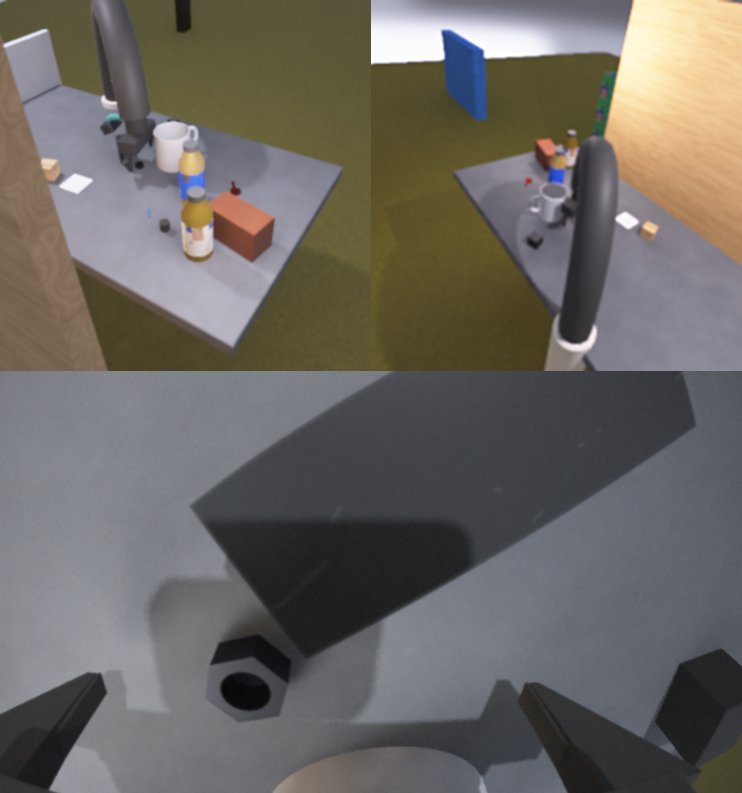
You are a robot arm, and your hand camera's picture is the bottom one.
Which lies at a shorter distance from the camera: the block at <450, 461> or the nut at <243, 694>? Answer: The block
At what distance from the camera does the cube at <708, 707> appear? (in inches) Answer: 4.1 inches
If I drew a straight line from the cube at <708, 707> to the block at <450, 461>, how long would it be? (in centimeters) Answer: 14.2 centimeters
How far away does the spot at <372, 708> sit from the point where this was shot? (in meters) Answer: 0.109 meters
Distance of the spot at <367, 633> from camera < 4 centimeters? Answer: No
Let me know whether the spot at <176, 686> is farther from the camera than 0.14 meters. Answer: No
